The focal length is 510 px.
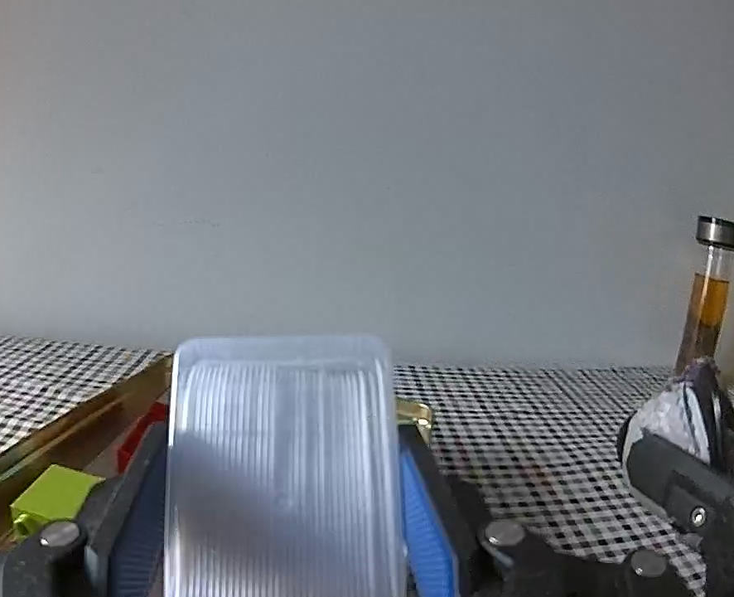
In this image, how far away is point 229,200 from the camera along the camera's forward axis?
0.492m

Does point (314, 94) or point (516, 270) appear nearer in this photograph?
point (314, 94)

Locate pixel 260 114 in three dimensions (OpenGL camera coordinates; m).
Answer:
(-0.102, 0.185, -0.477)

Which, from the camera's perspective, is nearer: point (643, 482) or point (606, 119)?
point (643, 482)

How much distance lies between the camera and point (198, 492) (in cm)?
9.7

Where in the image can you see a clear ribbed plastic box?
(282, 500)

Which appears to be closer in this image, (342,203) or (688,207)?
(342,203)

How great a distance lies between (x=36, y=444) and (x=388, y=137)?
16.59 inches

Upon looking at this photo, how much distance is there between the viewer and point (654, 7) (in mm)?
507

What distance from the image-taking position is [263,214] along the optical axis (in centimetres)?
50.0

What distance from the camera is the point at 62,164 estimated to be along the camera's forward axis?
17.91 inches

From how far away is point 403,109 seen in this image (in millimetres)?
496

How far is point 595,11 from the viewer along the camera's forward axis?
0.499 metres

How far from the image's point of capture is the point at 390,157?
50.5 cm

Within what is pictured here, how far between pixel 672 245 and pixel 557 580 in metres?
0.646

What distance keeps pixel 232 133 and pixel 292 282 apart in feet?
0.540

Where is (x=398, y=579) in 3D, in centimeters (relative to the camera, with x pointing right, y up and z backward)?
(0.8, -5.7, -9.3)

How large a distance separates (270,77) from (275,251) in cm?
18.0
